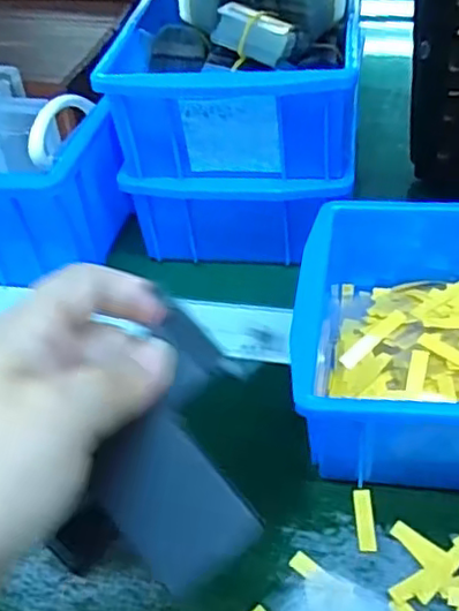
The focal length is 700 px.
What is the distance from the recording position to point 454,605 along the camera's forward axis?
0.264 m

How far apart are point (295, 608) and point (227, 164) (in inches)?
9.07

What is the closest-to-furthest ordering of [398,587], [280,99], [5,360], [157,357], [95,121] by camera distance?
[5,360]
[157,357]
[398,587]
[280,99]
[95,121]

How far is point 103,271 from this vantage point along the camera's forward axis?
0.245 m

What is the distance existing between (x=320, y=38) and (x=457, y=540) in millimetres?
284

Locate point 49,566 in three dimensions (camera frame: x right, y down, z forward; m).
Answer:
(-0.077, 0.111, 0.296)

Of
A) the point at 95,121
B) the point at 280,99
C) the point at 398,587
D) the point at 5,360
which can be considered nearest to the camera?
the point at 5,360

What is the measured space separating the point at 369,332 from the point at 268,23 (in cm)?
17.1

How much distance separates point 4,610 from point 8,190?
0.686 feet

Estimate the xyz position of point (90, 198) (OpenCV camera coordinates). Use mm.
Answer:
(-81, -62, 419)

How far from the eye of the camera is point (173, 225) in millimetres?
422

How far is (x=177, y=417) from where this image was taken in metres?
0.235

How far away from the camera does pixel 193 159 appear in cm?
38.8

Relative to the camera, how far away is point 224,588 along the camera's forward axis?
278 mm

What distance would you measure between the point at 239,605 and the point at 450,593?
0.272ft

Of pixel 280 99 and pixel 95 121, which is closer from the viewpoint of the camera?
pixel 280 99

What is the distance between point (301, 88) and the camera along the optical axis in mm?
350

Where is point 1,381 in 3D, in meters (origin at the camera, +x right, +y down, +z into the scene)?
(-0.062, 0.021, 0.194)

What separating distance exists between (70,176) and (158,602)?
226 millimetres

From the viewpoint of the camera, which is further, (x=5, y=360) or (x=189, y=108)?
(x=189, y=108)

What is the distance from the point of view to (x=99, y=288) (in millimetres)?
244

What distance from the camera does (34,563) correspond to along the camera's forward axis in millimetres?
299

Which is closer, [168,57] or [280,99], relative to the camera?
[280,99]
